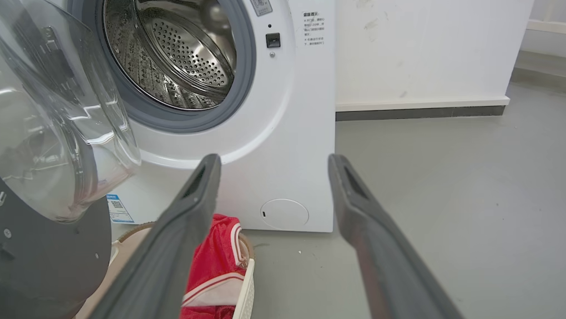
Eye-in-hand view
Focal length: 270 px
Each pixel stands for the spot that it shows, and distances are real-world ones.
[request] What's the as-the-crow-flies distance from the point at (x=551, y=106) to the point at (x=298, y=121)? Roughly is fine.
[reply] 1.21m
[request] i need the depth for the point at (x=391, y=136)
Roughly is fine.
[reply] 1.04m
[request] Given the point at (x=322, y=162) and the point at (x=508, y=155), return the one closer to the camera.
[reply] The point at (x=322, y=162)
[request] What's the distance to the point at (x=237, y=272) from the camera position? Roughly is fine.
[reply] 0.57m
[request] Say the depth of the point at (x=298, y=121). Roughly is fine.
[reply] 0.50m
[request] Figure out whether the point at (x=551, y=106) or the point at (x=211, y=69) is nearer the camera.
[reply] The point at (x=211, y=69)
